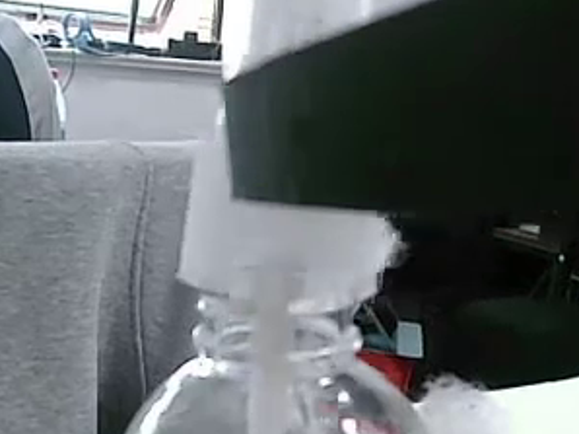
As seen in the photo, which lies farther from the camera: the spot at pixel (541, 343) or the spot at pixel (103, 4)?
spot at pixel (103, 4)

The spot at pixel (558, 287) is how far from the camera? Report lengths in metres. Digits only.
1.98

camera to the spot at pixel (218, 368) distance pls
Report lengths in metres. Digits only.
0.11

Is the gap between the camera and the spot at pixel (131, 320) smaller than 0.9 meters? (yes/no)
Yes

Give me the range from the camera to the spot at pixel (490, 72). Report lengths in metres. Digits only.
0.08

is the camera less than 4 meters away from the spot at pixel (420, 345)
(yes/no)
Yes

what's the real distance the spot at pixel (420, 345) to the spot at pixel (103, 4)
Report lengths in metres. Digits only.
1.48

